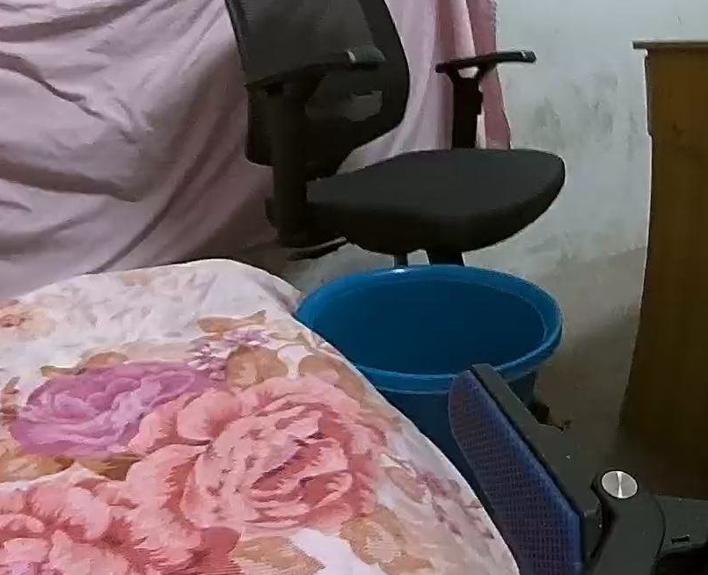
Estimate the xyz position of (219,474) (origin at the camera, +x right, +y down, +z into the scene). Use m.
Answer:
(-0.061, 0.092, 0.247)

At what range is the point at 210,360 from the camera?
36.4cm

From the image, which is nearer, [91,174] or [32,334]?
[32,334]

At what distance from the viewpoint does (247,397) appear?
31.3cm

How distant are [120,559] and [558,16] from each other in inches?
68.61

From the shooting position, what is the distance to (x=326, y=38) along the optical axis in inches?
39.09

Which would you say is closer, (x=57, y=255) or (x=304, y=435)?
(x=304, y=435)

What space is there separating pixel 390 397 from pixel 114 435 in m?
0.219

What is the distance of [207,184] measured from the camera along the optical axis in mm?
1228

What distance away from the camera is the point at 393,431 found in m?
0.313

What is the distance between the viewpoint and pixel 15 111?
1.012 meters

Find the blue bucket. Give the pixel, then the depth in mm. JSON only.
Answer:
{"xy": [434, 328], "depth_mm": 654}

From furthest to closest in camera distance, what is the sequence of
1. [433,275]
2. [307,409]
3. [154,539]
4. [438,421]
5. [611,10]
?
[611,10] → [433,275] → [438,421] → [307,409] → [154,539]

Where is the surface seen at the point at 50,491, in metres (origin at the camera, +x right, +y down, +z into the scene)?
(-0.136, 0.103, 0.215)

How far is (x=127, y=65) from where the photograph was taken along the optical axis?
3.571 ft

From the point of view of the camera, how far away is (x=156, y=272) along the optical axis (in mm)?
550

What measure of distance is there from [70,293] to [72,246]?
73.7 cm

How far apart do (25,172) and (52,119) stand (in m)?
0.145
